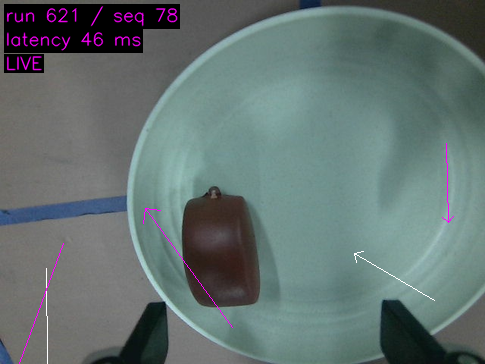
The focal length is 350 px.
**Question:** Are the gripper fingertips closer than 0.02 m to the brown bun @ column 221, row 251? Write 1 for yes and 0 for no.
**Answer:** 0

